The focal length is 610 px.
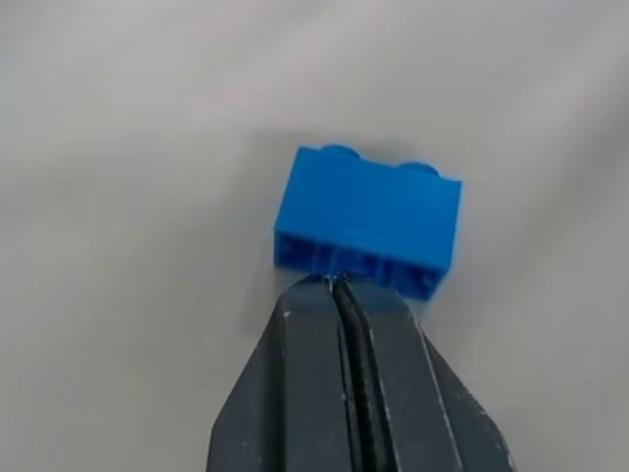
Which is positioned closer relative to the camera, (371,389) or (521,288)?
(371,389)

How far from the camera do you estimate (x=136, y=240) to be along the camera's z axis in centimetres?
12.5

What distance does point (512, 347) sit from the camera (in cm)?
11.2

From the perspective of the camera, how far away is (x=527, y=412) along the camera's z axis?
0.11m

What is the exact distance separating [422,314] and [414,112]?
0.05 m

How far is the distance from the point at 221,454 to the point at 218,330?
55 millimetres

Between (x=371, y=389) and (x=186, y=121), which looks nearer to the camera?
(x=371, y=389)

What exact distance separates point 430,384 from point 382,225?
0.168 feet

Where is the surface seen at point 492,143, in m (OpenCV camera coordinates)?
(0.039, -0.020, 0.135)

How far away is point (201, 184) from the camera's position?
0.13 m

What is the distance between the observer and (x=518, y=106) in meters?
0.14

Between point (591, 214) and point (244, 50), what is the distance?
0.289 ft

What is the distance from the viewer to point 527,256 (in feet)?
0.40

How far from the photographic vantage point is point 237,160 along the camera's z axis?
0.440ft

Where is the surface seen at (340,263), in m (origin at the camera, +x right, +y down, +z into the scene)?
(0.005, 0.005, 0.116)

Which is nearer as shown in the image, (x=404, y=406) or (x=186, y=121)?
(x=404, y=406)

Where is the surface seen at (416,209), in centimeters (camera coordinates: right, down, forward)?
(1.9, -0.5, 11.5)

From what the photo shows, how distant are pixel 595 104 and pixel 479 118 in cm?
2.7

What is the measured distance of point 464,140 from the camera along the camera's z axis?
0.445 ft

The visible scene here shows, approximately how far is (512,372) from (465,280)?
0.062ft

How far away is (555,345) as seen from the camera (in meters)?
0.11
